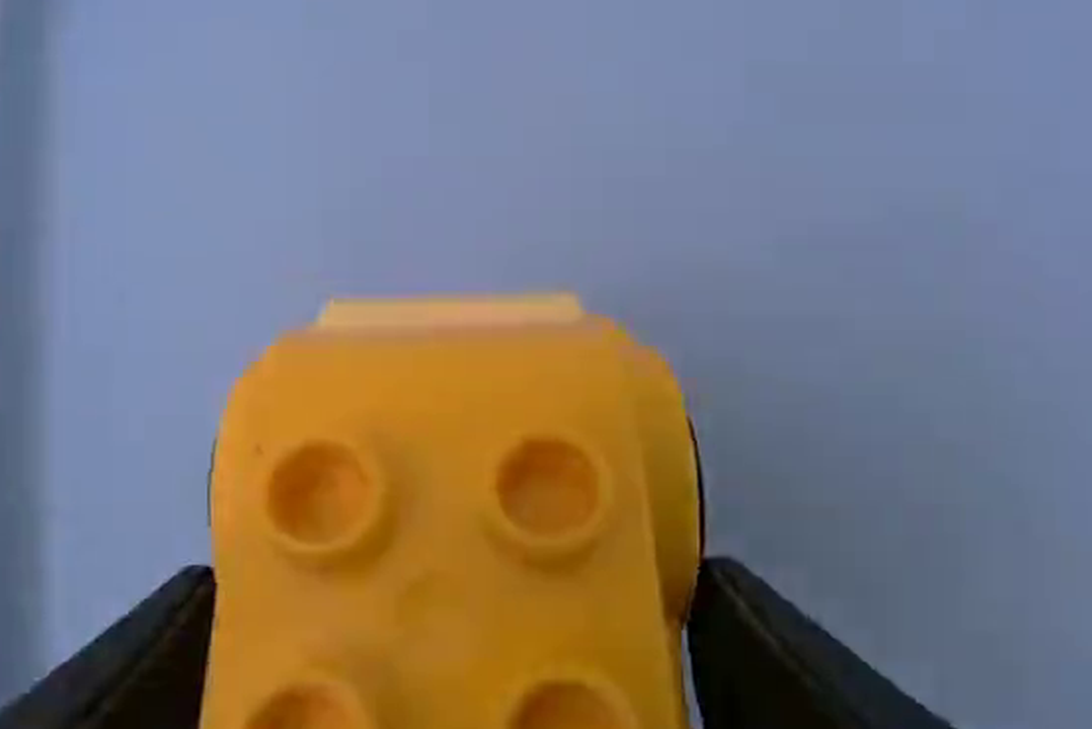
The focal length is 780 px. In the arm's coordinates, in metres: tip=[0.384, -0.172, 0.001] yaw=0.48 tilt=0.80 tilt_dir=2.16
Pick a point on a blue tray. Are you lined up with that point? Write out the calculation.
Blue tray: at (324, 76)
Spot straight below the gripper: (468, 607)
Offset right in the image ≈ -0.034 m
Offset up in the image ≈ 0.107 m
Image right, in the arm's axes = (cos(yaw), sin(yaw)) = (cos(0.48), sin(0.48)) = (0.887, 0.462)
Image up, in the arm's axes = (-sin(yaw), cos(yaw)) = (-0.462, 0.887)
Move = offset right × image right + offset up × image up = -0.034 × (0.887, 0.462) + 0.107 × (-0.462, 0.887) = (-0.080, 0.079) m
Target = tip + move = (0.384, -0.172) + (-0.080, 0.079) = (0.304, -0.093) m
Length of the move = √((-0.080)² + 0.079²) = 0.112 m
Lined up (within 0.02 m)? 0.112 ≥ 0.02, so no
